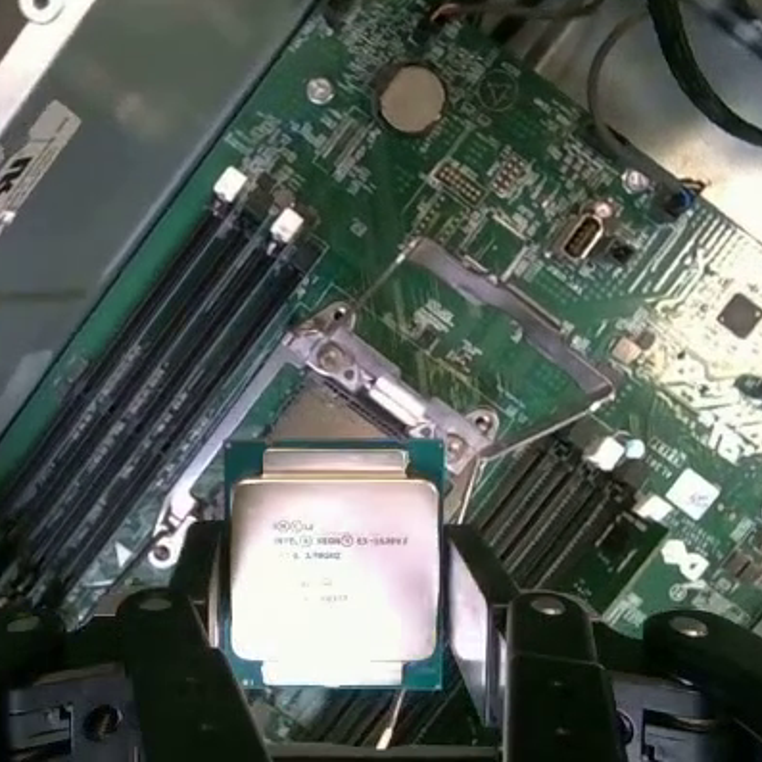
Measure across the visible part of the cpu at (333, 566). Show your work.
Physical span ≈ 4.3 cm
Opposite edges: (333, 442), (333, 686)
Span in the image = 686 - 442 = 244 px
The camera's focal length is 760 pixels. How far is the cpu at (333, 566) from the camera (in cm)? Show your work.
Distance = focal length * physical span / span in the image = 760 * 4.3 / 244 = 13.4 cm
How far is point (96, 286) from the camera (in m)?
0.232
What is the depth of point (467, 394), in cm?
23.7
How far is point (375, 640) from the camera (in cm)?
13.3
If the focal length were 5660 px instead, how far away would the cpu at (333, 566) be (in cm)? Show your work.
Distance = focal length * physical span / span in the image = 5660 * 4.3 / 244 = 99.7 cm
